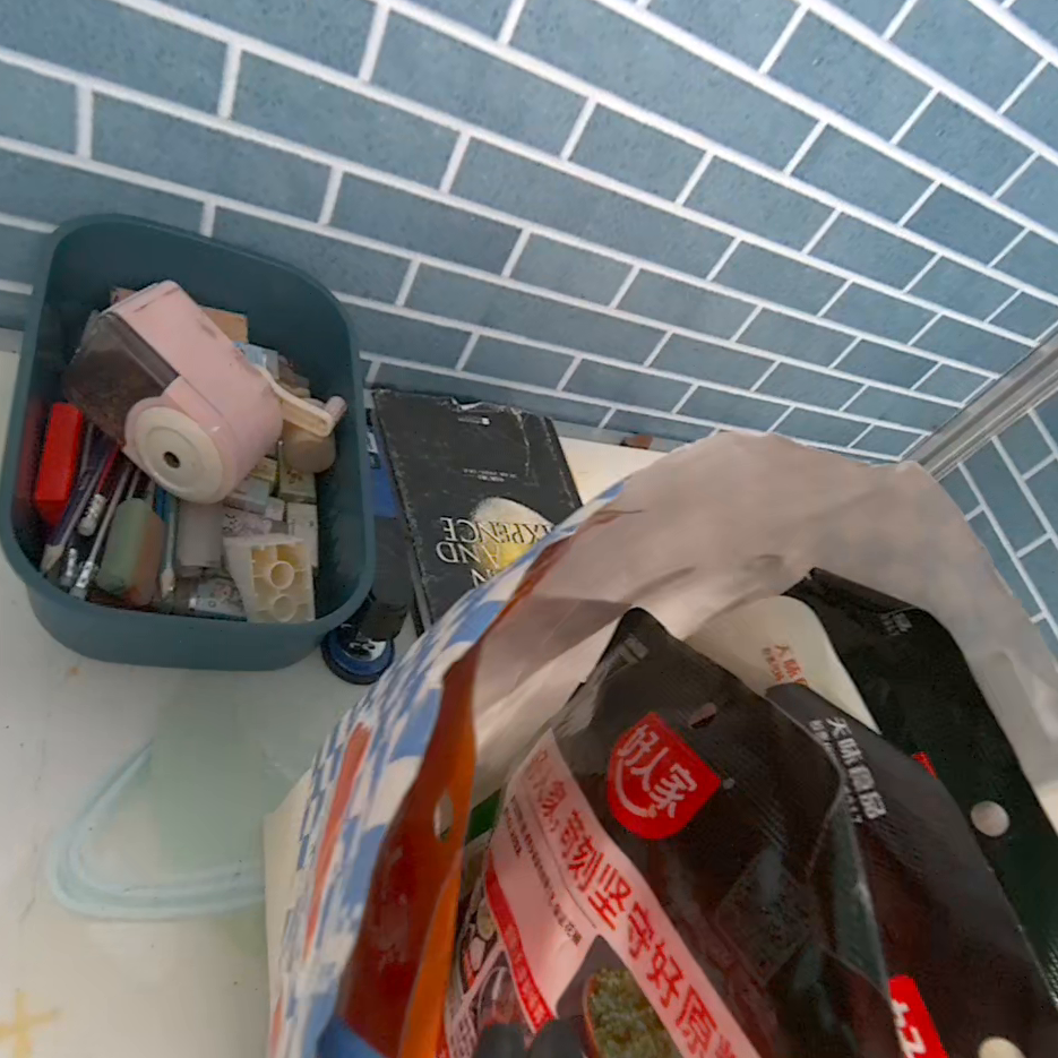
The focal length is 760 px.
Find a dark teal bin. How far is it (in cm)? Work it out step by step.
Location: (110, 249)
Endpoints: (165, 665), (225, 245)
Size in the image = √((225 − 165)² + (665 − 245)²) = 424 px
True size ≈ 23.9 cm
Depth = focal length × true size ÷ size in the image = 760 × 23.9 ÷ 424 = 42.8 cm
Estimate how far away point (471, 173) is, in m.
0.45
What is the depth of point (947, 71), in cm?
46.8
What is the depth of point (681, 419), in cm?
69.5
